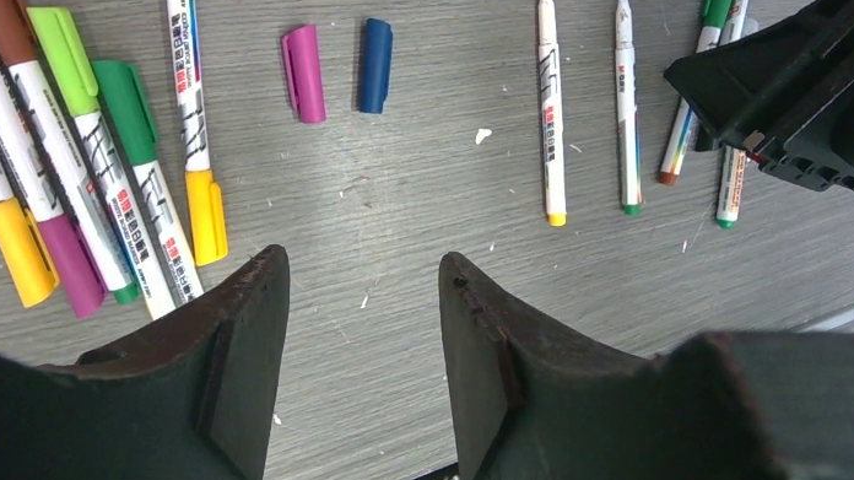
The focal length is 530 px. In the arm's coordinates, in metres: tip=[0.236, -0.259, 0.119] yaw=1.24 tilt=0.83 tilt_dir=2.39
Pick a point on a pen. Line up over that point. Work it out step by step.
Pen: pixel (203, 189)
Where the gripper would land: (273, 207)
Gap right in the image: about -0.031 m
Gap up in the image: about 0.010 m
Image right, in the arm's axes = (cos(yaw), sin(yaw)) = (cos(1.24), sin(1.24)) = (0.325, 0.946)
Image up, in the arm's axes = (-sin(yaw), cos(yaw)) = (-0.946, 0.325)
Move = gap right * image right + gap up * image up = -0.031 * (0.325, 0.946) + 0.010 * (-0.946, 0.325) = (-0.020, -0.026) m
Goal = tip + move = (0.236, -0.259) + (-0.020, -0.026) = (0.216, -0.285) m
Distance to move = sqrt((-0.020)^2 + (-0.026)^2) = 0.033 m
Already lined up (within 0.02 m)? 0.033 >= 0.02, so no
